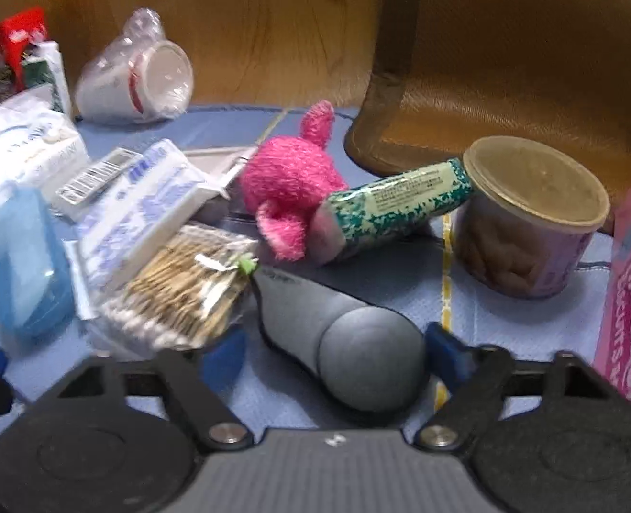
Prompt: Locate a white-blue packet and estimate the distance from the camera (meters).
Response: x=146, y=211, 0.196 meters

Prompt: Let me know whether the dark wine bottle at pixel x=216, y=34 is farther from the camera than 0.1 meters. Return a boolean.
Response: Not visible

